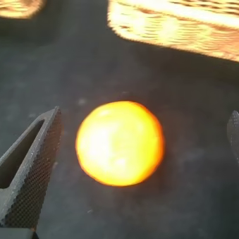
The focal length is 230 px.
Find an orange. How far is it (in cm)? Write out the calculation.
Position in the image: (120, 143)
Edges: (75, 143), (164, 143)
Size in pixels = 164 - 75 = 89 px
Real size ≈ 6.9 cm
Distance = focal length · real size / size in pixels = 230 · 6.9 / 89 = 17.8 cm
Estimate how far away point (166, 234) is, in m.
0.231
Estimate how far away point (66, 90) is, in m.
0.238
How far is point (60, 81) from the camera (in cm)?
23.8
